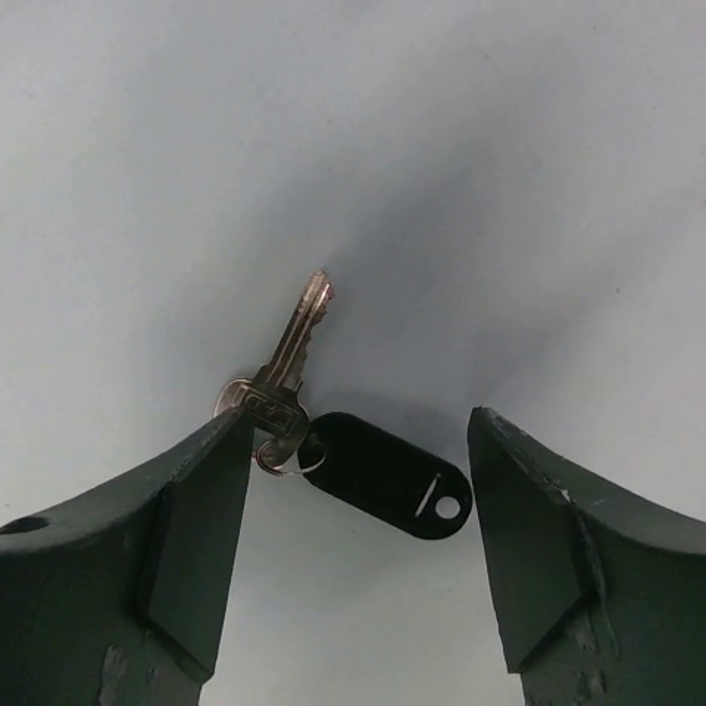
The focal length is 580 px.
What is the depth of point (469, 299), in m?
0.155
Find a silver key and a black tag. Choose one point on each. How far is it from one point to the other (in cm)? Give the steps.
Silver key: at (271, 396), depth ≈ 14.9 cm
Black tag: at (372, 469), depth ≈ 15.5 cm
Gap in the image plane ≈ 3.3 cm
Depth gap = 15.5 - 14.9 = 0.6 cm
Total distance = √(gap in the image plane² + depth gap²) = √(3.3² + 0.6²) = 3.4 cm
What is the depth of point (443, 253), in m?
0.153
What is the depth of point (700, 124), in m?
0.155
